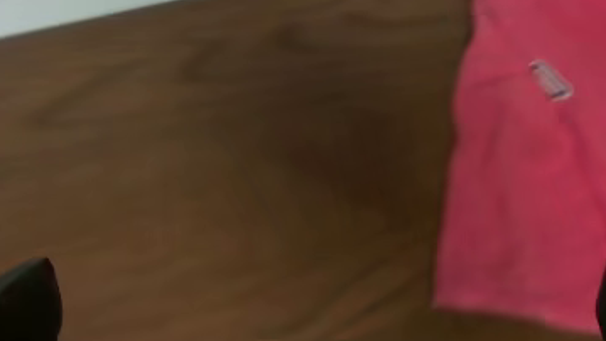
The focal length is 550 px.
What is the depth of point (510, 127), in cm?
47.4
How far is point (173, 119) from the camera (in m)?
0.479
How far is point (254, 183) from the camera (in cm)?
44.7
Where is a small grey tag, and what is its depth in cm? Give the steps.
Pixel: (556, 85)
Edge pixels: (531, 62), (566, 97)
Size in the image = sqrt((566 - 531)^2 + (97 - 62)^2) = 49 px
Actual size ≈ 4.4 cm
Depth = focal length * actual size / size in the image = 550 * 4.4 / 49 = 49.4 cm
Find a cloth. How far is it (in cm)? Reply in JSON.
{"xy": [596, 171], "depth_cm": 45.2}
